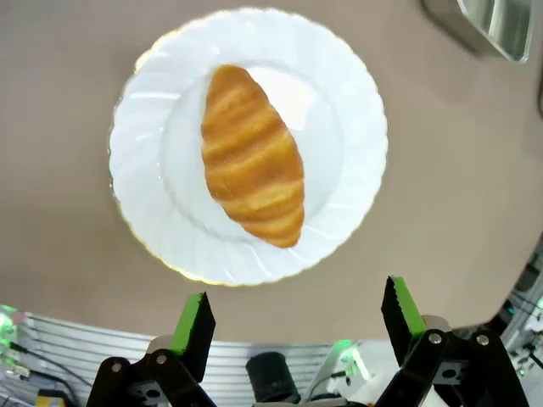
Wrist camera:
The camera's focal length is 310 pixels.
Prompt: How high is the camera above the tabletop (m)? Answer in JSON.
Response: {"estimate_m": 0.23}

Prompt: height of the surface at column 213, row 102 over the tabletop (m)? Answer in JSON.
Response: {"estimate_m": 0.02}

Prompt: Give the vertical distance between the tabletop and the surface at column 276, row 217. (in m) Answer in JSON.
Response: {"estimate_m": 0.04}

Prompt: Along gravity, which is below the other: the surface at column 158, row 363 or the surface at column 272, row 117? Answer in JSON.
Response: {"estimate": "surface at column 272, row 117"}

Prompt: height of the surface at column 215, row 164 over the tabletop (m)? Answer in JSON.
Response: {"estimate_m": 0.03}

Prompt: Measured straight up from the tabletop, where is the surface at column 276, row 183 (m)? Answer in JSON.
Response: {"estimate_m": 0.05}

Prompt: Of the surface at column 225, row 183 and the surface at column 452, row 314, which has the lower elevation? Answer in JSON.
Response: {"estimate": "surface at column 452, row 314"}

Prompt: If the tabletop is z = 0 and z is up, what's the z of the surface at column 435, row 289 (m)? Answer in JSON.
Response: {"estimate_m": 0.00}

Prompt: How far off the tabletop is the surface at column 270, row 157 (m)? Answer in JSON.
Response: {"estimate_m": 0.05}

